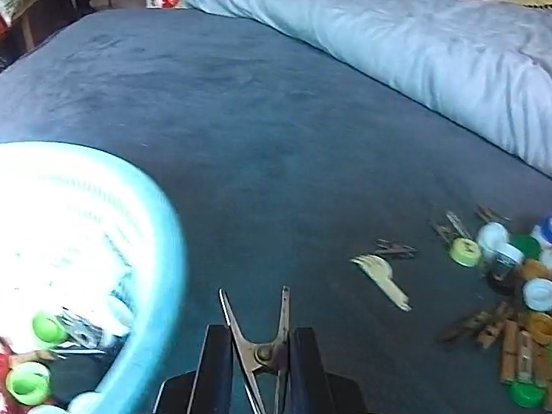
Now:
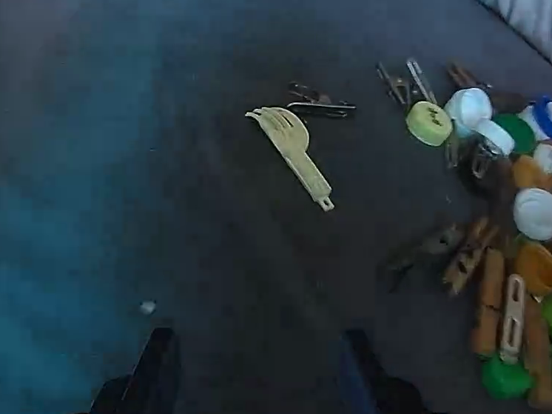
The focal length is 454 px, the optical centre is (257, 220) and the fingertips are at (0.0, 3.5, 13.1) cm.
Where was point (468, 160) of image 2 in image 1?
[491, 271]
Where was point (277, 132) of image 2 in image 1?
[371, 269]
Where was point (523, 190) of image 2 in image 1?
[529, 282]
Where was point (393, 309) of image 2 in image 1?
[449, 359]
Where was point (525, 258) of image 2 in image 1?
[532, 322]
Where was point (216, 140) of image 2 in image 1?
[336, 278]
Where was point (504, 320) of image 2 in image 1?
[518, 359]
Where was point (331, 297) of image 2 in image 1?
[412, 355]
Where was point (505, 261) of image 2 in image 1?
[519, 326]
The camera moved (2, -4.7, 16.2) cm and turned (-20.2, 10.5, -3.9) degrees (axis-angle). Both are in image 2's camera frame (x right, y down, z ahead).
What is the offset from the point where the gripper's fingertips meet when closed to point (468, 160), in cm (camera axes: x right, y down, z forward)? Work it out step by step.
In image 1: (491, 271)
Lens distortion: too large to triangulate
Estimated depth: about 26.1 cm
Right of the camera: about 13.2 cm
Down from the camera: about -3.8 cm
Offset = (right, down, depth) - fingertips = (13.2, -3.8, 26.1) - (0.0, 3.5, 13.1) = (13.2, -7.3, 13.0) cm
If I closed now, would that point be between the fingertips? no
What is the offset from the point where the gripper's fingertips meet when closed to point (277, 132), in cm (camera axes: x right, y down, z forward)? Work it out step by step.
In image 1: (371, 269)
Lens distortion: too large to triangulate
Estimated depth: about 23.8 cm
Right of the camera = (x - centre x) * depth / focal length = (277 - 257) * 23.8 / 454 = 1.0 cm
Down from the camera = (y - centre y) * depth / focal length = (132 - 220) * 23.8 / 454 = -4.6 cm
Offset = (right, down, depth) - fingertips = (1.0, -4.6, 23.8) - (0.0, 3.5, 13.1) = (1.0, -8.1, 10.7) cm
If I closed now, would that point be between the fingertips? no
